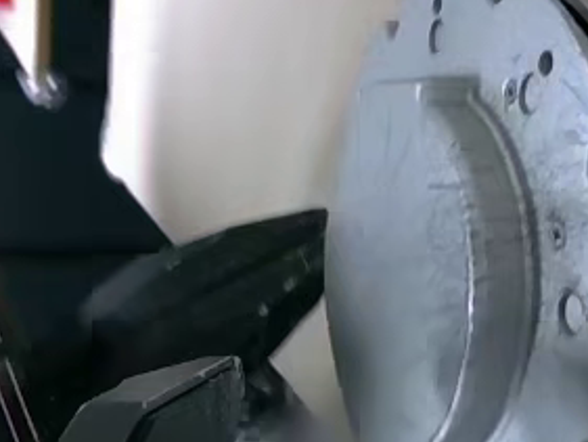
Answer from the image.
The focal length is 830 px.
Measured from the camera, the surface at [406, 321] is 0.113 m away.
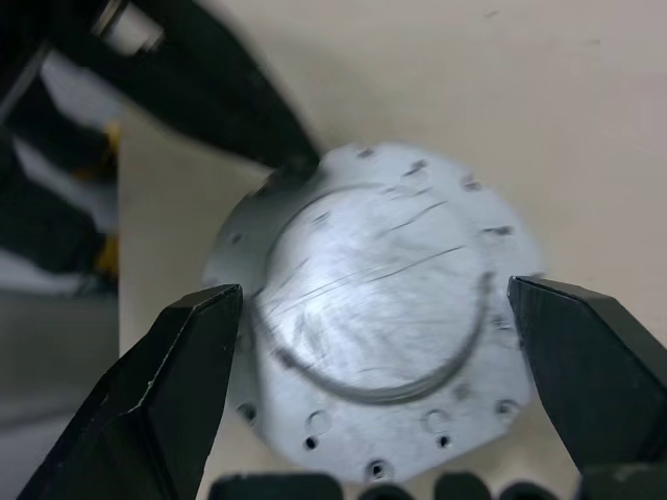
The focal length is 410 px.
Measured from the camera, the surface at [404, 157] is 0.107 m away.
